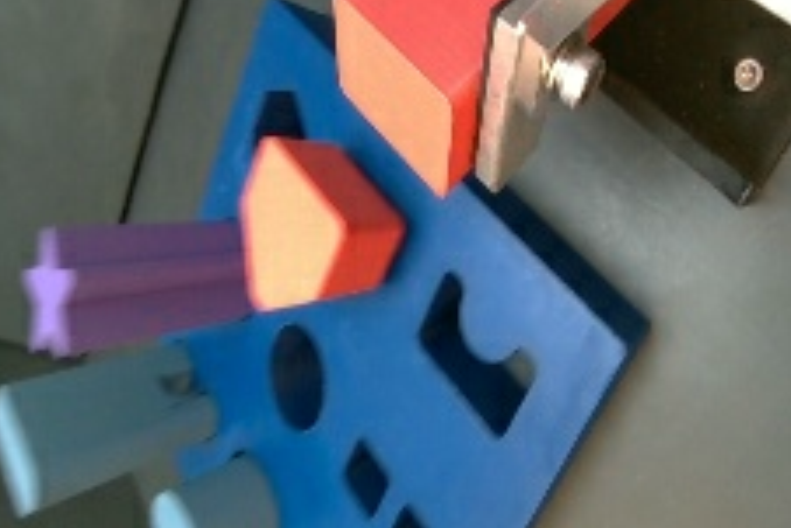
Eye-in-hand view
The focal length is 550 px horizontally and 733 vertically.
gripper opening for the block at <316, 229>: 7 centimeters
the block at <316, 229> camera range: 22 centimeters
